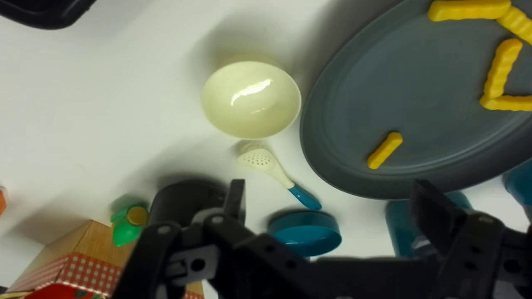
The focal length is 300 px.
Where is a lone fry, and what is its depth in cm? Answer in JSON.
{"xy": [385, 150], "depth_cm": 33.2}
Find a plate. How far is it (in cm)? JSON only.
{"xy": [415, 104], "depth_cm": 29.9}
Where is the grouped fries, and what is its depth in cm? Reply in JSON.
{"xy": [501, 68], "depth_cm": 26.2}
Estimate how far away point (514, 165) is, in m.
0.319
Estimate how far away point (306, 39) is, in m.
0.248
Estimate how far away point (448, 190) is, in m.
0.347
